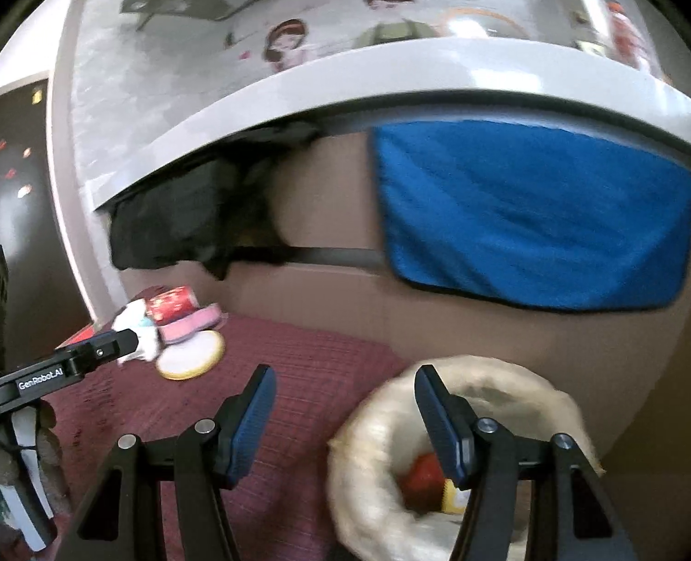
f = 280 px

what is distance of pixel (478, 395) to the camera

27cm

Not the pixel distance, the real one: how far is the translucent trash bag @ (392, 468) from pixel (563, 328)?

23cm

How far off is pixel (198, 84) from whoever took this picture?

89cm

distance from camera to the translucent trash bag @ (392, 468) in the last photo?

22cm

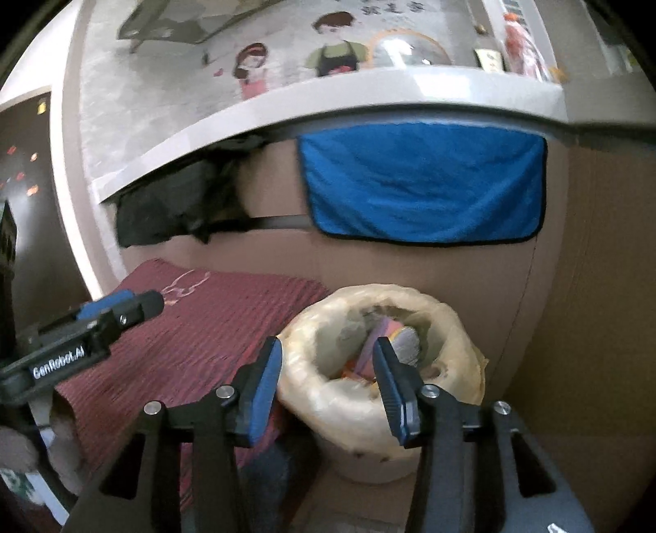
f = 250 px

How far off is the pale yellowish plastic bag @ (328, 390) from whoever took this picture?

24cm

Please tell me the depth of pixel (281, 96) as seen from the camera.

29cm

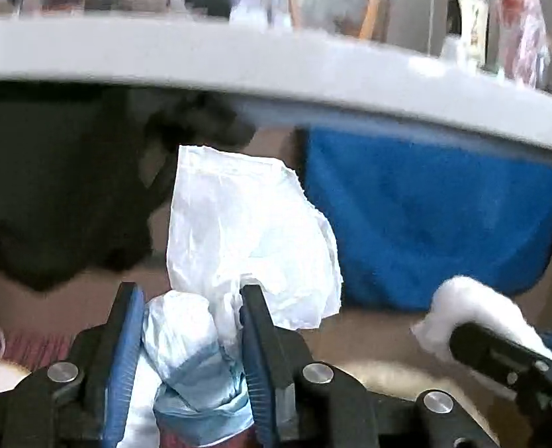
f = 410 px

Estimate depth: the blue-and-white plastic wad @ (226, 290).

12cm

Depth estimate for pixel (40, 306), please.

37cm

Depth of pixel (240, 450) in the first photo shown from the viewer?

7cm

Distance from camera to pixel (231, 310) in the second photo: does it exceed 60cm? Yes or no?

no

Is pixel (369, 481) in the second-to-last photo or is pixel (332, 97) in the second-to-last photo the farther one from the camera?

pixel (369, 481) in the second-to-last photo

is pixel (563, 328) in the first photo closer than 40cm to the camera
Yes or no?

yes

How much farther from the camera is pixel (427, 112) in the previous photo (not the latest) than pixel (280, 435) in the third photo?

19cm

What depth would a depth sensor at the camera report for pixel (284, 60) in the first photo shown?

75cm

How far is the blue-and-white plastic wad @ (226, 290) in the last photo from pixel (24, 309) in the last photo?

36cm

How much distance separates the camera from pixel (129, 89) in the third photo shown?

28cm

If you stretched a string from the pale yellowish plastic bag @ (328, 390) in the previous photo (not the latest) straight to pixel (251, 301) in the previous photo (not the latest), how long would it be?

24cm

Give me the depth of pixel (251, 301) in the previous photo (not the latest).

42cm

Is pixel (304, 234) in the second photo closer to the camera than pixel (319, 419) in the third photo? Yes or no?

no

